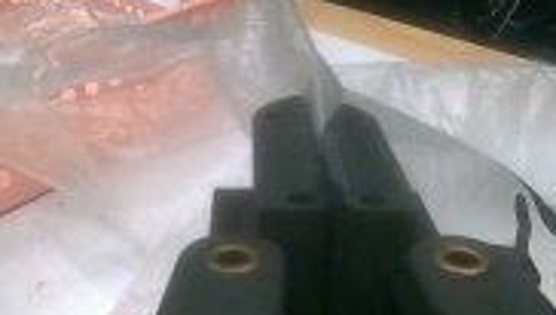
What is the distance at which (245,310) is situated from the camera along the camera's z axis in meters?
0.065

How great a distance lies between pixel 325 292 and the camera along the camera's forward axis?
0.085 m

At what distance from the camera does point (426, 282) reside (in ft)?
0.230

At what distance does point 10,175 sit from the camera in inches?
13.41

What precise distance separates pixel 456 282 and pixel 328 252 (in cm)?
1.9

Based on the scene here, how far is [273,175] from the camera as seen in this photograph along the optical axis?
8.9 centimetres

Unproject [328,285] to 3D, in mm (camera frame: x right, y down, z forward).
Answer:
(6, 16, 85)

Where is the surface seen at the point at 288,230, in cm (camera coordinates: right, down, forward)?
(0.1, 0.9, 8.2)

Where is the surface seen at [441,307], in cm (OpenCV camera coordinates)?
(1.6, 1.5, 6.7)

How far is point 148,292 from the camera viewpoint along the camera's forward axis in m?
0.298

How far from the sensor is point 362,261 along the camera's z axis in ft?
0.265

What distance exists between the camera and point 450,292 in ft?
0.225

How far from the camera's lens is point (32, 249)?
1.066ft
